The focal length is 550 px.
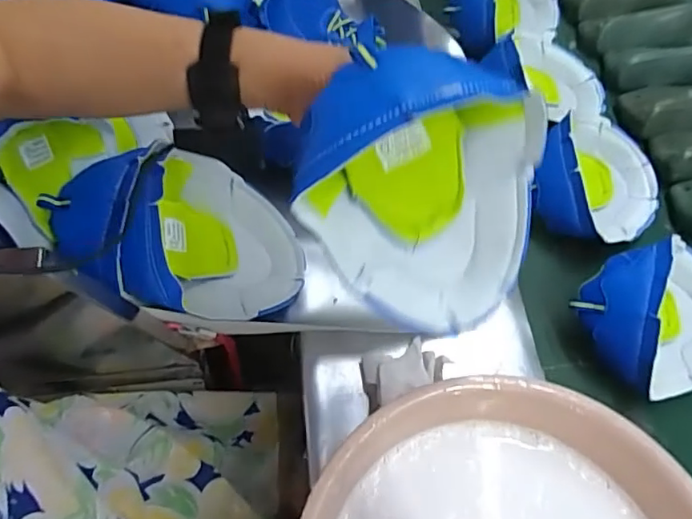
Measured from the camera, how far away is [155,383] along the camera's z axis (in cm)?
57.0

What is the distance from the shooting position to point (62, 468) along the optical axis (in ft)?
0.986

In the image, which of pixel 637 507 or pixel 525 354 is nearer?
pixel 637 507

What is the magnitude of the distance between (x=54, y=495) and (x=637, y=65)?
0.931m

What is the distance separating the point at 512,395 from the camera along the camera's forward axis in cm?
44.7

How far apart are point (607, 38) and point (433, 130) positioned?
71.5 centimetres

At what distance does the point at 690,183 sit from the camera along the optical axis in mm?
774

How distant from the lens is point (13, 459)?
10.68 inches

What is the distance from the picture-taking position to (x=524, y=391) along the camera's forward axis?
44.2cm

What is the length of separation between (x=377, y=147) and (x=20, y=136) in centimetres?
32.0

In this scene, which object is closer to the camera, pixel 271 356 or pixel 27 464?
pixel 27 464

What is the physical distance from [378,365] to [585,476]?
205mm

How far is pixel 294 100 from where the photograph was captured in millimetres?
409

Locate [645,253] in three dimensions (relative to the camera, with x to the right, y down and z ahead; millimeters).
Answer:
(319, -6, 596)

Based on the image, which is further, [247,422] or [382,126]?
[247,422]

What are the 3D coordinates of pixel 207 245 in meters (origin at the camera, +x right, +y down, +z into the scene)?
(-0.140, -0.014, 0.550)

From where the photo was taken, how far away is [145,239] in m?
0.468

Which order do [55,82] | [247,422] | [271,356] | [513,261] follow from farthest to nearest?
[271,356] → [247,422] → [513,261] → [55,82]

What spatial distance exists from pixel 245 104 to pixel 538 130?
0.687ft

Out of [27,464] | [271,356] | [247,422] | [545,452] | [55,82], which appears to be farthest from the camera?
[271,356]

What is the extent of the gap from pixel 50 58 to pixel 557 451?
48.2 centimetres

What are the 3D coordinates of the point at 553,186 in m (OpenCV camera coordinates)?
(0.252, -0.089, 0.680)

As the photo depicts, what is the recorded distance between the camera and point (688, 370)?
622 mm
